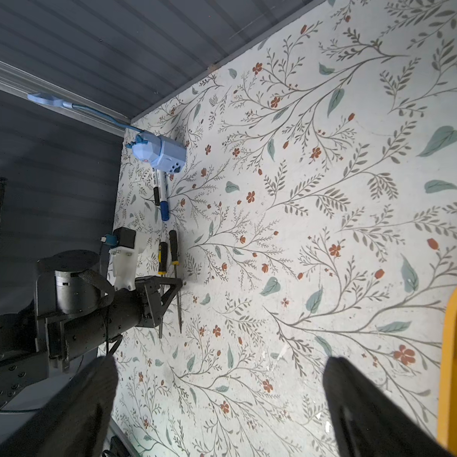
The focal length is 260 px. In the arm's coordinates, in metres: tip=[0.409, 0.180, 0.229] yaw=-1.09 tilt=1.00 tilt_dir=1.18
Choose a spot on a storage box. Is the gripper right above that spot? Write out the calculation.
Storage box: pixel (453, 316)
Going straight down, the gripper lands at: (386, 322)
Gap right in the picture ~ 0.055 m
Gap up in the picture ~ 0.013 m
Picture right, in the arm's axes = (cos(yaw), sin(yaw)) = (cos(-1.09), sin(-1.09)) = (0.462, -0.887)
Picture up, in the arm's axes = (-sin(yaw), cos(yaw)) = (0.887, 0.462)
Move = gap right * picture right + gap up * picture up = 0.055 * (0.462, -0.887) + 0.013 * (0.887, 0.462) = (0.037, -0.043) m
Goal = tip + move = (0.409, 0.180) + (0.037, -0.043) = (0.446, 0.137) m
Length of the move = sqrt(0.037**2 + (-0.043)**2) = 0.057 m
Lined up (within 0.02 m)? 0.057 >= 0.02, so no
